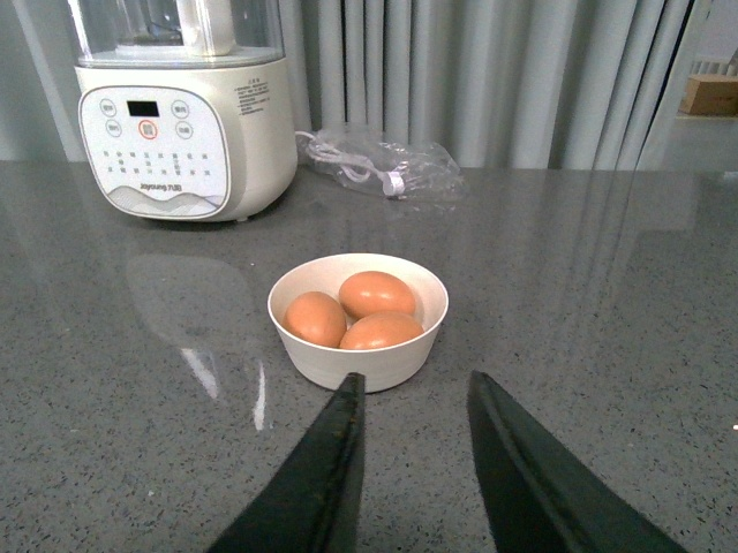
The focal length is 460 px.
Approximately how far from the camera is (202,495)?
230 mm

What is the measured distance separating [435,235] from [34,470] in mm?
391

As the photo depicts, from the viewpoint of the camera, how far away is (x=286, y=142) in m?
0.544

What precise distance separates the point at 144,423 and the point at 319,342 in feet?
0.372

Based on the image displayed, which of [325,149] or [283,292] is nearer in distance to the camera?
[283,292]

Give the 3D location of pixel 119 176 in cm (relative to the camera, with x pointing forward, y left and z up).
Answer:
(47.0, 25.8, 10.9)

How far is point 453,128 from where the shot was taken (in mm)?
712

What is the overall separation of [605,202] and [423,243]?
280 mm

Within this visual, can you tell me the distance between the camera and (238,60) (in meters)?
0.438

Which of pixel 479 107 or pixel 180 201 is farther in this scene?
pixel 479 107

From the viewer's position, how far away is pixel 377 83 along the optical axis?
0.661 metres

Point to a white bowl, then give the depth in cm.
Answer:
(359,351), 25.6 cm

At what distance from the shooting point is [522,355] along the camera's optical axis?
325mm

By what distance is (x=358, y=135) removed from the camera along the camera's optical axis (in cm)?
64.8

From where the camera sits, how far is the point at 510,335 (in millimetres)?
345

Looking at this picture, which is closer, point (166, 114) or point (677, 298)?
point (677, 298)

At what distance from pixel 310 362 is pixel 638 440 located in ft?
0.638

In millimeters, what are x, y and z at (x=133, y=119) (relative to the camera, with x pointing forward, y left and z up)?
(438, 228, 157)
